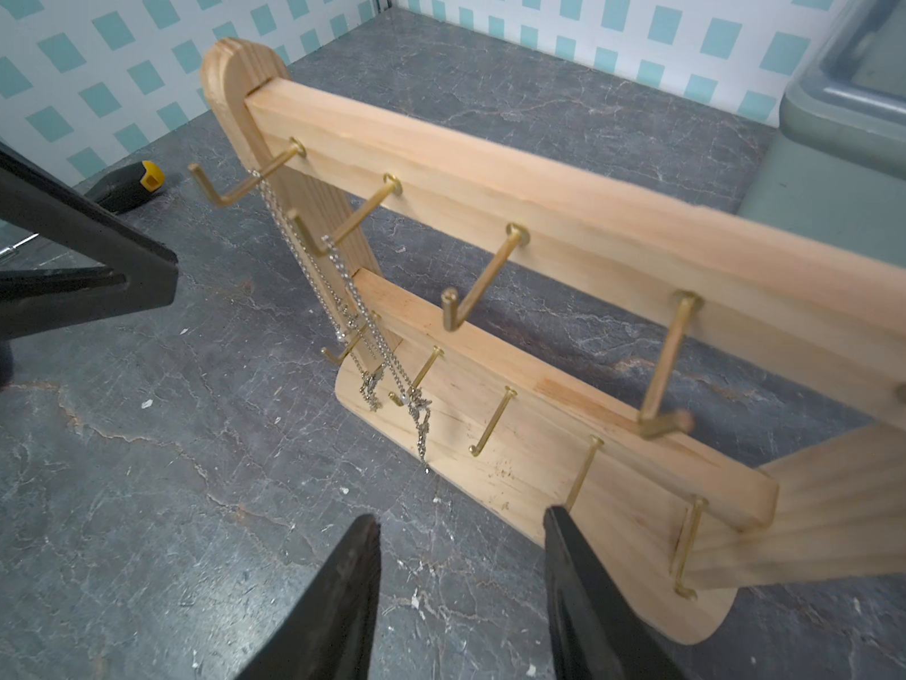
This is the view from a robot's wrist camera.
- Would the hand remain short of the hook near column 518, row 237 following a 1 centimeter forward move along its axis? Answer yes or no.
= Yes.
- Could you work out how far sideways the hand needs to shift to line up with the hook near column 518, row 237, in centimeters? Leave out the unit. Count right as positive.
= 1.5
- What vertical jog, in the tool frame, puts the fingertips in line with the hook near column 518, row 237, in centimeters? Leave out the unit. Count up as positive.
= 6.4
